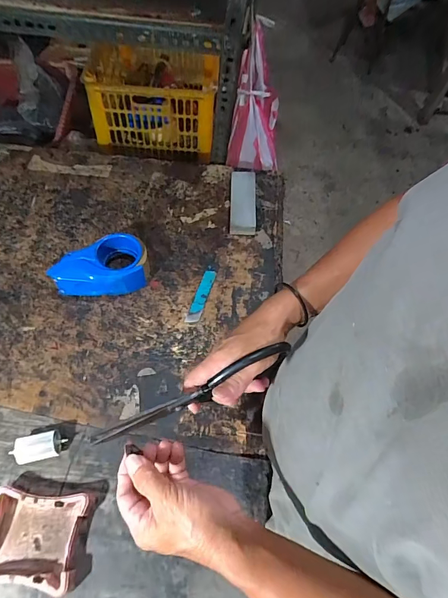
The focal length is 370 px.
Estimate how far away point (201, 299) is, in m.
0.666
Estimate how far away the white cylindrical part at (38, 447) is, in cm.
51.5
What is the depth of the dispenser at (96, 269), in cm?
65.2
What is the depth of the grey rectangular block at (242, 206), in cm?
75.8
